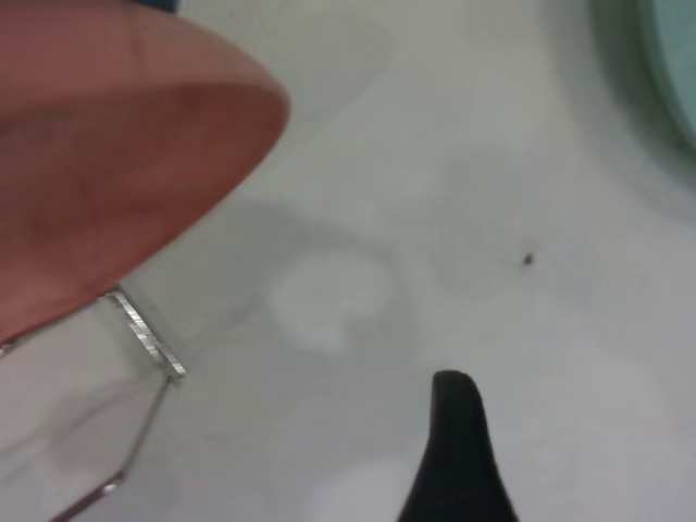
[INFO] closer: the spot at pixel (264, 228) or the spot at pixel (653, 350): the spot at pixel (264, 228)
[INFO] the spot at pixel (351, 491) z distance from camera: 263 millimetres
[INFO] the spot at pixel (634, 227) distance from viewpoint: 300 millimetres
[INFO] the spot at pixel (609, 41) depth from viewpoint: 299 millimetres
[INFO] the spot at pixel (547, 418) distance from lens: 287 millimetres
